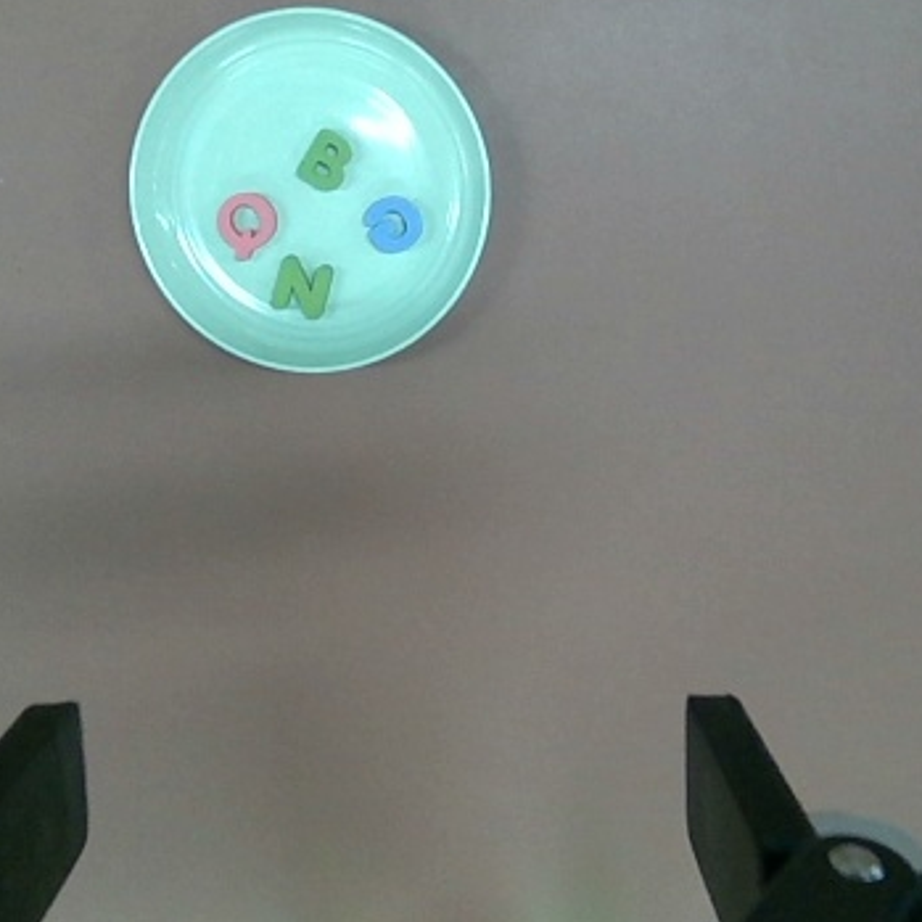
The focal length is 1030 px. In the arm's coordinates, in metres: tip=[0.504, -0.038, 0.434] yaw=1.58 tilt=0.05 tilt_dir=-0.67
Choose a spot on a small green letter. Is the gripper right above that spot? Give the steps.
Small green letter: pixel (326, 162)
Going straight down, the gripper lands at: (452, 328)
Error right in the image ≈ -0.069 m
Error up in the image ≈ 0.097 m
Image right, in the arm's axes = (cos(yaw), sin(yaw)) = (cos(1.58), sin(1.58)) = (-0.009, 1.000)
Image up, in the arm's axes = (-sin(yaw), cos(yaw)) = (-1.000, -0.009)
Move = error right · image right + error up · image up = -0.069 · (-0.009, 1.000) + 0.097 · (-1.000, -0.009) = (-0.096, -0.070) m
New position = tip + move = (0.504, -0.038) + (-0.096, -0.070) = (0.408, -0.108) m
Distance to move = √((-0.096)² + (-0.070)²) = 0.119 m
Lined up (within 0.02 m)? 0.119 ≥ 0.02, so no
